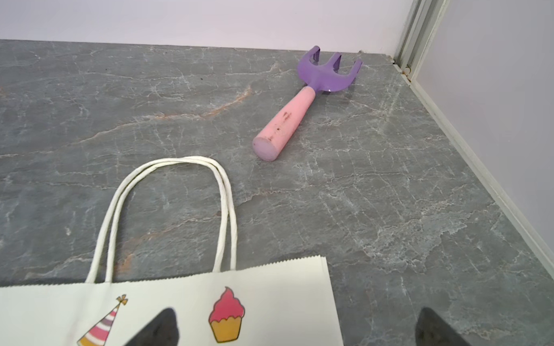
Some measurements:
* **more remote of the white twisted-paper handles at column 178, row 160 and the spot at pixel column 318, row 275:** The white twisted-paper handles at column 178, row 160.
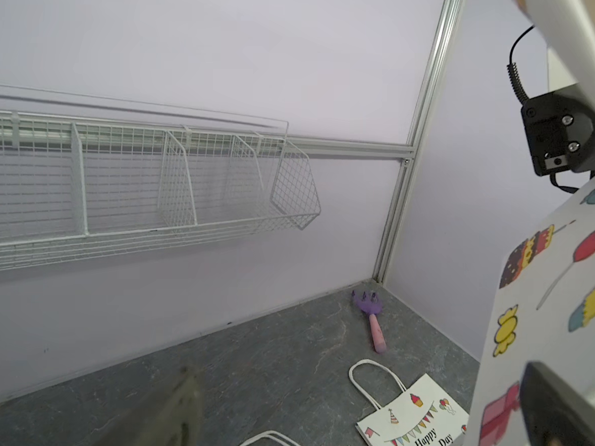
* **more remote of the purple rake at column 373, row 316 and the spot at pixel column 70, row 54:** The purple rake at column 373, row 316.
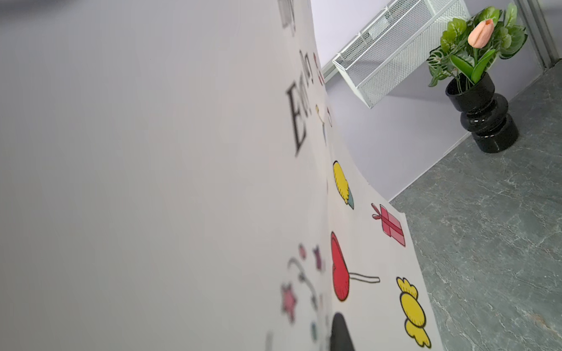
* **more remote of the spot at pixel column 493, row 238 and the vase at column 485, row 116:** The vase at column 485, row 116.
